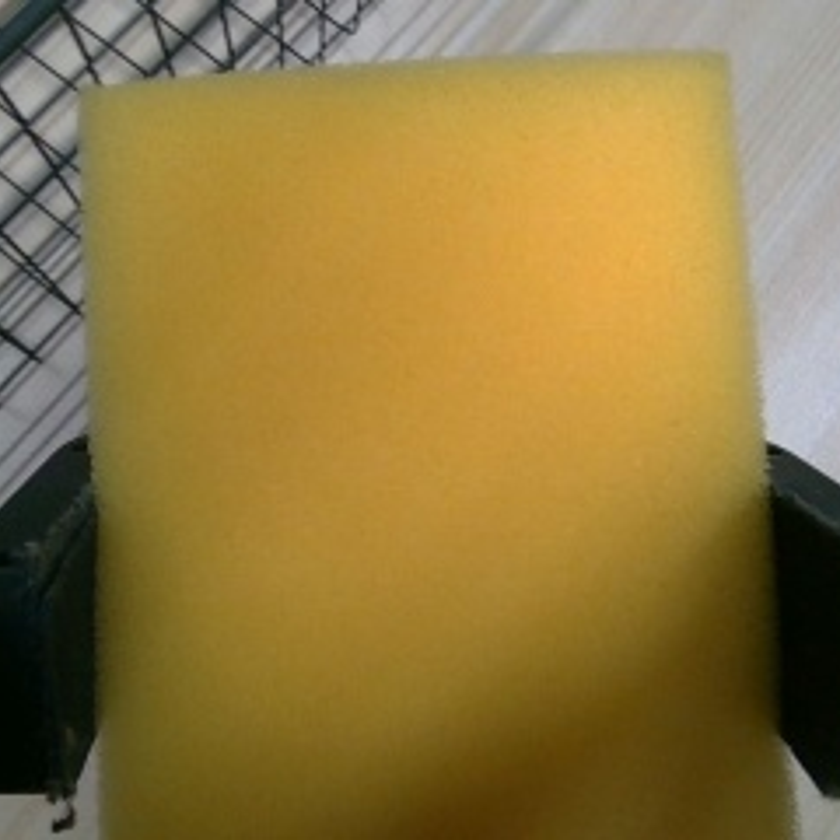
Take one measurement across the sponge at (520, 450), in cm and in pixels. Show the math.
True size ≈ 6.7 cm
Edge pixels: (92, 463), (760, 444)
Apparent size = √((760 − 92)² + (463 − 444)²) = 668 px
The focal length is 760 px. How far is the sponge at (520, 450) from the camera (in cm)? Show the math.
Distance = focal length × true size / apparent size = 760 × 6.7 / 668 = 7.6 cm
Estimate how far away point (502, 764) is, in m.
0.072
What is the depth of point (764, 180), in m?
0.180
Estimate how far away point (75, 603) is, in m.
0.071
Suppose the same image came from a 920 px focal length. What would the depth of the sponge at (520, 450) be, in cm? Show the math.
Distance = focal length × true size / apparent size = 920 × 6.7 / 668 = 9.2 cm
